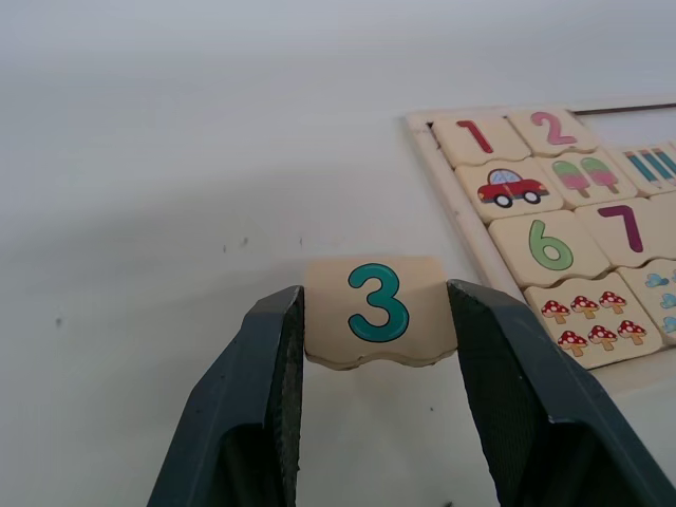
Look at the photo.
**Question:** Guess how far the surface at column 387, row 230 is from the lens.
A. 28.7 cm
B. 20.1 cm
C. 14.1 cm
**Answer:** C

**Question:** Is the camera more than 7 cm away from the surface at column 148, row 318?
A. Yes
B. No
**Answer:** A

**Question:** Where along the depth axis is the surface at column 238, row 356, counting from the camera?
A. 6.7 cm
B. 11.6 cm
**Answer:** A

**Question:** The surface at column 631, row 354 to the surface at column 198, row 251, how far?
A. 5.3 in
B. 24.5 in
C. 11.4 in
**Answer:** A

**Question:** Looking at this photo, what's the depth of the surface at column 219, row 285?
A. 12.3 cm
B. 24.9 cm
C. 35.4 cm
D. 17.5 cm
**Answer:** A

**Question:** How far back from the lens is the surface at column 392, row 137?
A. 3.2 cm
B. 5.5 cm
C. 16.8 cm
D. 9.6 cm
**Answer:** C

